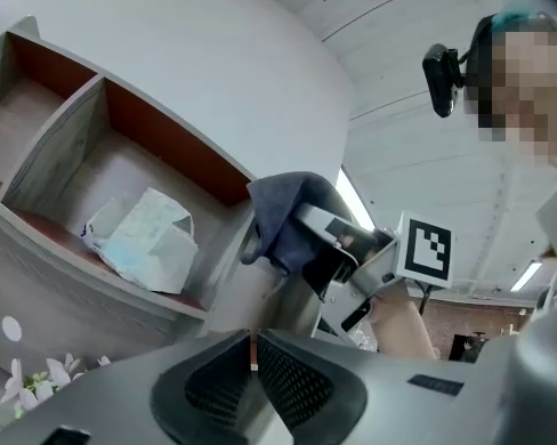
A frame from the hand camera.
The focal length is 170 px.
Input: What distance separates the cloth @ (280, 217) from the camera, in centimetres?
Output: 20.2 cm.
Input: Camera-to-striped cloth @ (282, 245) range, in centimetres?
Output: Not in frame.
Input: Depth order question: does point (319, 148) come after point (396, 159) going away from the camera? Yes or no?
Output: No.
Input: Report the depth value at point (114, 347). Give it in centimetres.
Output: 17.3 cm.
